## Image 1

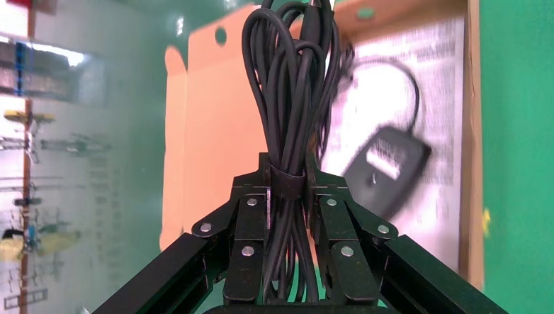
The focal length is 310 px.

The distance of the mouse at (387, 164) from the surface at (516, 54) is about 0.117 meters.
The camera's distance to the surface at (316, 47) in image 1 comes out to 0.133 meters.
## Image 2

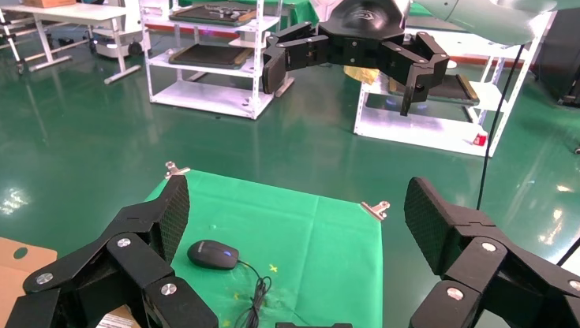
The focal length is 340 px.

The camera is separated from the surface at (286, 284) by 0.690 meters.
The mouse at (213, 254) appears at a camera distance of 0.700 meters.
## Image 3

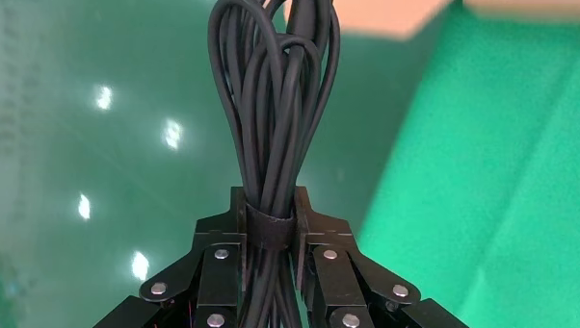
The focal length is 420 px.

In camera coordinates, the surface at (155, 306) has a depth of 0.097 meters.
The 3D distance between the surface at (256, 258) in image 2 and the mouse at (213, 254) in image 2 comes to 0.096 meters.
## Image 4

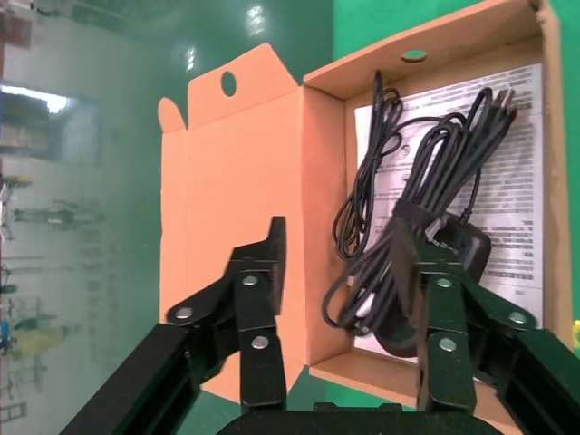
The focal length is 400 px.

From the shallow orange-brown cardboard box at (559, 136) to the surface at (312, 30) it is 0.245 meters.
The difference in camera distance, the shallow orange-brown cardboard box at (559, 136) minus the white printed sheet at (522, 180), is -0.034 meters.
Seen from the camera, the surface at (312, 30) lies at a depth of 0.365 meters.
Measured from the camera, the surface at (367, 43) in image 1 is 0.291 meters away.
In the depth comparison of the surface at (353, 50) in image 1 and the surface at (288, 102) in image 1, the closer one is the surface at (288, 102) in image 1.
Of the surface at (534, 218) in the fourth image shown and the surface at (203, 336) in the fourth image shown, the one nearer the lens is the surface at (203, 336) in the fourth image shown.
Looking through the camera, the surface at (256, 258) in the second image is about 0.738 meters away.
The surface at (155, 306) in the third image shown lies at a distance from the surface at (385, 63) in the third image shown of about 0.376 meters.
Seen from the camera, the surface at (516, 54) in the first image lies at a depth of 0.218 meters.
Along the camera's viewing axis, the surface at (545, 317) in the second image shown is 0.096 meters out.
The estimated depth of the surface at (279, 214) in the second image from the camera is 0.869 meters.
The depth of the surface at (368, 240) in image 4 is 0.309 meters.
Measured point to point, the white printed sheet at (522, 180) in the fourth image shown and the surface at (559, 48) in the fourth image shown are 0.074 meters apart.
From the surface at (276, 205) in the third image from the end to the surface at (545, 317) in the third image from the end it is 0.809 meters.
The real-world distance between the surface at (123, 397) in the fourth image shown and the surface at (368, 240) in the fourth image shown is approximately 0.247 meters.
